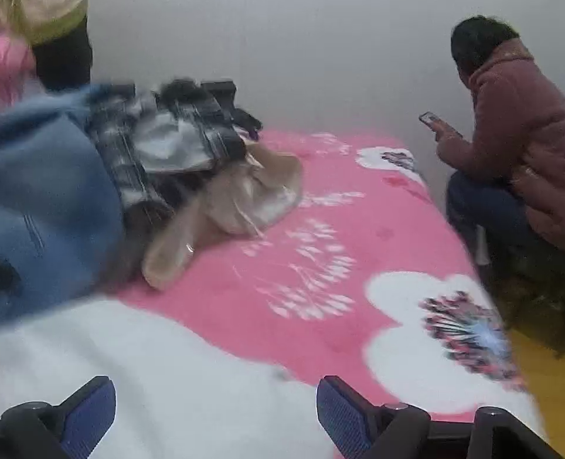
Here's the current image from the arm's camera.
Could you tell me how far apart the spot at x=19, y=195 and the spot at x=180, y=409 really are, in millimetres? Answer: 263mm
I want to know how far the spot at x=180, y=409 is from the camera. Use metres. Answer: 0.215m
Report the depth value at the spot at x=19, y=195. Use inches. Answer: 13.8in
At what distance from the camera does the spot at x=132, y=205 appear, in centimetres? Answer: 39.0cm
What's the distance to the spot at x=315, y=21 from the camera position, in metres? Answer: 1.635m
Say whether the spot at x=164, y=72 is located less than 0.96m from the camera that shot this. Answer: Nope
